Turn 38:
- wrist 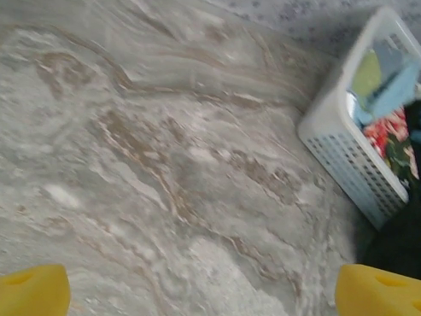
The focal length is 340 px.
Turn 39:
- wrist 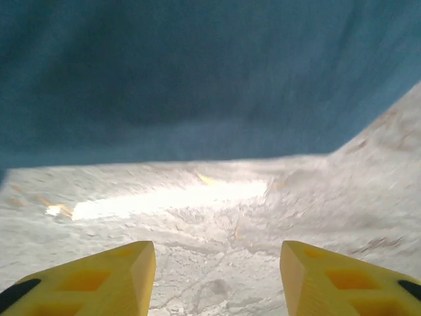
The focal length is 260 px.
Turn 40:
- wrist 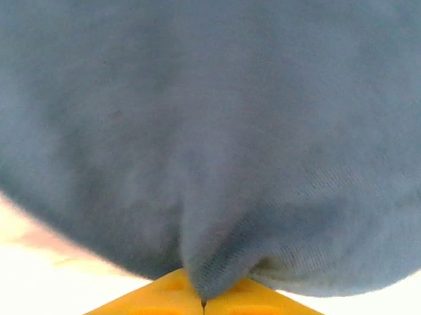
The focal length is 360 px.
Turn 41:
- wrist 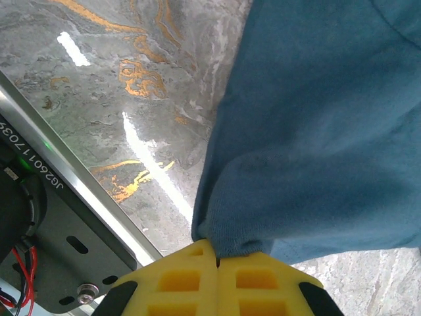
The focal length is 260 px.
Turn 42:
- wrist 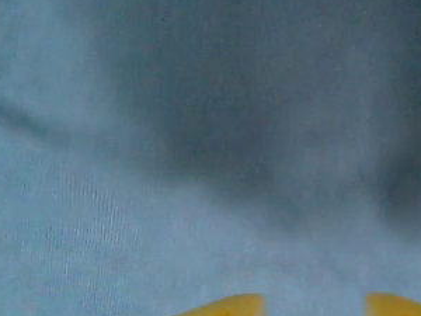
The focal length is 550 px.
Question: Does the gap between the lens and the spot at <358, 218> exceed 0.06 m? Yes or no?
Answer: yes

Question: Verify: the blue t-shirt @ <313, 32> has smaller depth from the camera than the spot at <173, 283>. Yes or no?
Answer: yes

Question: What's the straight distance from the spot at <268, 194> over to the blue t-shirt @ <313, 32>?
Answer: 0.036 m

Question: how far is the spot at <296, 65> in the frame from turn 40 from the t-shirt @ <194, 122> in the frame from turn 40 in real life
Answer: 0.027 m

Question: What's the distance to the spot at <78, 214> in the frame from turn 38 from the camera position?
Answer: 0.291 m

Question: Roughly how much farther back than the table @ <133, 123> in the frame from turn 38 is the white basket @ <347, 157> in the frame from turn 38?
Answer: 0.081 m

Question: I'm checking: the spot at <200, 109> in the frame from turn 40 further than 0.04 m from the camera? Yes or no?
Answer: yes

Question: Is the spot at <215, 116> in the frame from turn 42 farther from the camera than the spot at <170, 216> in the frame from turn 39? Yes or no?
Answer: no

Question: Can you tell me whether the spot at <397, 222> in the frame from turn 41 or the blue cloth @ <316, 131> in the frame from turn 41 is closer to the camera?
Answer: the blue cloth @ <316, 131> in the frame from turn 41

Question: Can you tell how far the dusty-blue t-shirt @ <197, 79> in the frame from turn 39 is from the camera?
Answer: 0.163 m

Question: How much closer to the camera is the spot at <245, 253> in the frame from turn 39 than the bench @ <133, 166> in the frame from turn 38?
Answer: 0.110 m

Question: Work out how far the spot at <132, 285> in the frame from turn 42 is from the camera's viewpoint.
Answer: 0.132 m

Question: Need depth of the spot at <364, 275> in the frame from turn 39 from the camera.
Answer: 0.067 m

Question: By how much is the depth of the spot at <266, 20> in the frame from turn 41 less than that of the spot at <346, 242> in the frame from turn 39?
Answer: 0.137 m

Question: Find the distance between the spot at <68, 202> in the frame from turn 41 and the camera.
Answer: 0.146 m

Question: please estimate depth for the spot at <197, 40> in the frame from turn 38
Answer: 0.417 m

